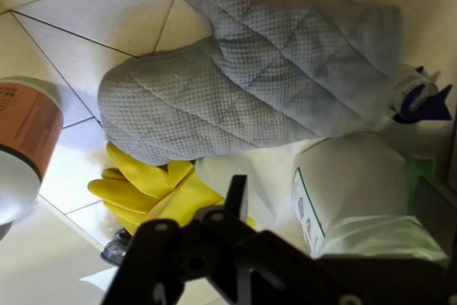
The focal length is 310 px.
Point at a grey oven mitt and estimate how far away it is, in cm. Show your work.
Position in the image: (235, 97)
Edge pixels: (98, 93), (398, 48)
Size in pixels = sqrt((398 - 98)**2 + (93 - 48)**2) = 303 px
Physical size ~ 30.8 cm
Depth = focal length * physical size / size in pixels = 310 * 30.8 / 303 = 31.5 cm
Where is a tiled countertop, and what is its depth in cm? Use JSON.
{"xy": [113, 29], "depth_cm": 27.5}
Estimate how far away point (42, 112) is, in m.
0.266
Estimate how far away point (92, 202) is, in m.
0.392
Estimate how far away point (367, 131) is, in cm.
43.6
